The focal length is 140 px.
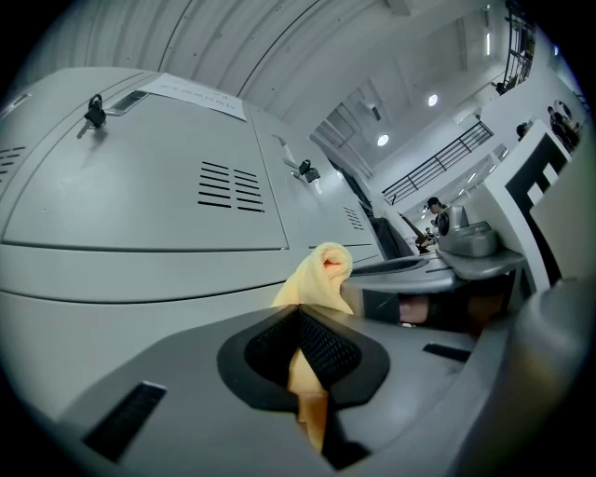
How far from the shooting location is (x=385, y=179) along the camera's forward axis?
5072 millimetres

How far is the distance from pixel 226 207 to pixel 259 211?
1.36 inches

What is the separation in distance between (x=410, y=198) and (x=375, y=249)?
6208mm

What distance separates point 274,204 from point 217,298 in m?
0.116

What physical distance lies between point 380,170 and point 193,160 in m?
6.808

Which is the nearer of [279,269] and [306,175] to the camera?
[279,269]

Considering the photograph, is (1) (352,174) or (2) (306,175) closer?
(2) (306,175)

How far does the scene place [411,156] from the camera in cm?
420.6

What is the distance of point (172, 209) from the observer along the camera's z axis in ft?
0.279

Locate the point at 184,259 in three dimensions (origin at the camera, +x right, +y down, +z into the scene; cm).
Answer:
(-7.4, 1.6, 7.8)

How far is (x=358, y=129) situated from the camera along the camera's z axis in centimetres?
365.5

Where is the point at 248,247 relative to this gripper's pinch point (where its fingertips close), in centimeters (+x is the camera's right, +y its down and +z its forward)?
(-4.9, -4.4, 0.5)

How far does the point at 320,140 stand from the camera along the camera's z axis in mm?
3402

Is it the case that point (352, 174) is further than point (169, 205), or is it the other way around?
point (352, 174)

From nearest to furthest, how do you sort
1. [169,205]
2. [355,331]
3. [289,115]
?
[355,331] < [169,205] < [289,115]

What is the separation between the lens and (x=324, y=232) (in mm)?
207

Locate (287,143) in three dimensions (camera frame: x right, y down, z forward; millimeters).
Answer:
(-23, -218, 298)

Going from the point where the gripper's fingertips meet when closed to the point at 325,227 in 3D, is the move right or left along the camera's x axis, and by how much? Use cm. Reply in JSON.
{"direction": "right", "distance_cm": 3.6}

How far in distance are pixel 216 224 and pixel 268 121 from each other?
36.1cm

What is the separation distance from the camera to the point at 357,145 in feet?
13.649

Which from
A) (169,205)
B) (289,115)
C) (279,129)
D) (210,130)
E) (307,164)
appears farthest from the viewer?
(289,115)

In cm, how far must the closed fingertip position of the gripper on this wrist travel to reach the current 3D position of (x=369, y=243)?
27.9

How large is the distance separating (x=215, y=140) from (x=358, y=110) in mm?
4947

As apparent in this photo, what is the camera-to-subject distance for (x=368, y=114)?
125.20 inches

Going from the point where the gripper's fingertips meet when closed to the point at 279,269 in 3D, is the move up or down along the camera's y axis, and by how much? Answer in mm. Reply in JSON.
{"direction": "up", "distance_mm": 23}

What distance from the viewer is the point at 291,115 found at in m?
1.136

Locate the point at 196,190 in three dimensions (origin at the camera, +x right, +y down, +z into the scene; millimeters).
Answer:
(-88, -40, 104)
